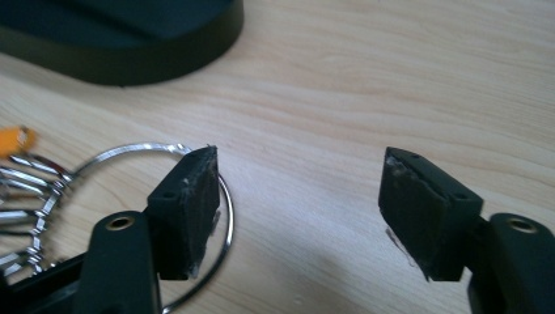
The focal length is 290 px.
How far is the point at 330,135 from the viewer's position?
0.562 ft

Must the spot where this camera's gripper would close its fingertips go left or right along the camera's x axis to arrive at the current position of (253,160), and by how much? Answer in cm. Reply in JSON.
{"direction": "left", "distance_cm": 2.2}

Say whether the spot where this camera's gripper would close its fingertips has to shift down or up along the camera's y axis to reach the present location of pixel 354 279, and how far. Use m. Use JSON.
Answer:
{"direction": "down", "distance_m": 0.049}

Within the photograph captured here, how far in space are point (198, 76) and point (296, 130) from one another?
7.8cm

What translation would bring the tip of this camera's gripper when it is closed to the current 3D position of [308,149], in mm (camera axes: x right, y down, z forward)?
(9, -11, 52)

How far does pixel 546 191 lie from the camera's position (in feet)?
0.516

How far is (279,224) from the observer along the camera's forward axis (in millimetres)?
140

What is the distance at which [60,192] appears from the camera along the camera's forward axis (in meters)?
0.141

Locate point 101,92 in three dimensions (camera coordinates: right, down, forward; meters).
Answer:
(-0.113, -0.042, 0.182)

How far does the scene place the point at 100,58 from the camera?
164mm

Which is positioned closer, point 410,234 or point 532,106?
point 410,234

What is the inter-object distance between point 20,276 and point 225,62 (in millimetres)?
161

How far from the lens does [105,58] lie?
164mm

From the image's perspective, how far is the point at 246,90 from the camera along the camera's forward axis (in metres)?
0.188

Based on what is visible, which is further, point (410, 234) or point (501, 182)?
point (501, 182)

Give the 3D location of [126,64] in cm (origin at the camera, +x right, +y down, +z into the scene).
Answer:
(-9.0, -5.5, 16.8)

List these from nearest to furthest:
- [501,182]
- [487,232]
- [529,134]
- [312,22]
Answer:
[487,232]
[501,182]
[529,134]
[312,22]

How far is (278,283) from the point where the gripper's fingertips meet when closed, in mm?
52

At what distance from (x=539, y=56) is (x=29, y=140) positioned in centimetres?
35.8

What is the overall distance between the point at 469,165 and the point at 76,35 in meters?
0.280

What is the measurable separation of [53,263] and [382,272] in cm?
14.8

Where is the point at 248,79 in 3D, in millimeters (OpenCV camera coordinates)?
(-20, -53, 194)

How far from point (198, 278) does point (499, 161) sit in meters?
0.179

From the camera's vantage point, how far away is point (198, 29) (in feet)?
0.559

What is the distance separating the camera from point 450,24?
0.242 m

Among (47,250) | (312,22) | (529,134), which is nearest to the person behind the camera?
(47,250)

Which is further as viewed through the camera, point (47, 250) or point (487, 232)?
point (47, 250)
